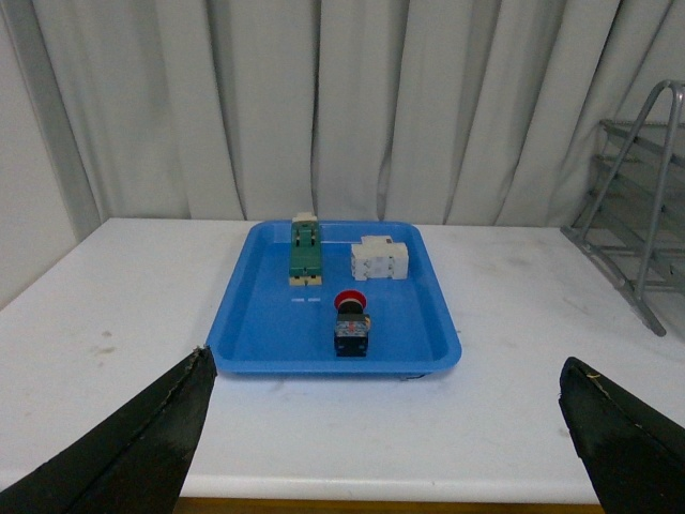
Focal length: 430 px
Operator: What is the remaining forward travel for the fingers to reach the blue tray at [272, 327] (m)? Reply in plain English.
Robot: Around 0.332 meters forward.
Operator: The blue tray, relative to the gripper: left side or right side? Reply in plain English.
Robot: left
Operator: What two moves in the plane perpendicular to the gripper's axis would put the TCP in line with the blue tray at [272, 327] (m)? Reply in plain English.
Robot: The gripper should go 0.093 meters left and 0.256 meters down.
